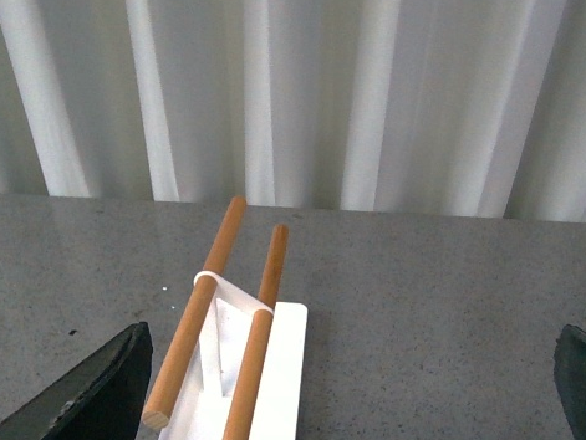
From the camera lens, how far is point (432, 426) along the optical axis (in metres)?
0.406

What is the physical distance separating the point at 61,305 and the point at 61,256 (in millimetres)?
100

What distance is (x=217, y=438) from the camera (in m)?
0.389

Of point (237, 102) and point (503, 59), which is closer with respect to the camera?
point (503, 59)

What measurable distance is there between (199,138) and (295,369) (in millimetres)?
372

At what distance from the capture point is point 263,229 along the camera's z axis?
684 mm

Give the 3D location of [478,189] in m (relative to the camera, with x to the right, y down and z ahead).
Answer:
(0.263, -0.043, 0.700)

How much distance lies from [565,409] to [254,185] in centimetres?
64.9

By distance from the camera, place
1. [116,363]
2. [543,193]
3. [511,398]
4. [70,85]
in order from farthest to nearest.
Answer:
[543,193]
[70,85]
[511,398]
[116,363]

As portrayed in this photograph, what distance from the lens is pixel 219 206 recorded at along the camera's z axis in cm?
73.4

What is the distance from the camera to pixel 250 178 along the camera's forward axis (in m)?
0.724

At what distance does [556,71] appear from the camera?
2.106ft

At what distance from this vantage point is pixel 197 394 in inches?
16.71

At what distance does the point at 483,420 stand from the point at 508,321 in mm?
149

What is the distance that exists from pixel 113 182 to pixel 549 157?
2.107ft

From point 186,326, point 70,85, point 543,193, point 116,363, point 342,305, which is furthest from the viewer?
point 543,193

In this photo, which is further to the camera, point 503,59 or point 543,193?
point 543,193

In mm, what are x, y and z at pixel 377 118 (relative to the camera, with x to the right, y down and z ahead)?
(109, -131, 645)

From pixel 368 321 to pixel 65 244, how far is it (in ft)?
1.302

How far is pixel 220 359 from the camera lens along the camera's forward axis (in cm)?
40.9

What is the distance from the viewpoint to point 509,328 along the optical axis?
0.516m

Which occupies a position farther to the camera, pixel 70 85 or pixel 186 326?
pixel 70 85

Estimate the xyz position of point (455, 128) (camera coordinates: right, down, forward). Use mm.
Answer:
(226, -126, 687)
